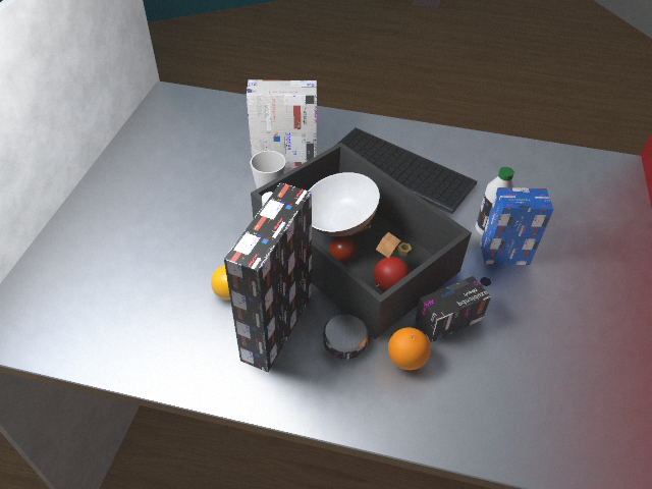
Say which is nearer to the lens: the cup at [267, 164] or the surface at [358, 355].
The surface at [358, 355]

whats closer to the camera the surface at [609, 437] or the block at [388, 245]
The surface at [609, 437]

How far from the camera would you say the box at [515, 225] is? Roughly is fine.
1193 mm

I want to know how far the surface at [517, 344] is from the camera. Roughly is fine.
1145 mm

Tell me the distance from the camera to the surface at [365, 322]. Roughly is fine.
1141 mm

800 mm — is the surface at [367, 265] closer than that to the camera? Yes or no?
No

Find out if the surface at [109, 5] is farther than 2000 mm from the camera
Yes or no?
No

I'd like to know the distance between the box at [515, 225] and the cup at [267, 164]. Roughly is fine.
578 mm

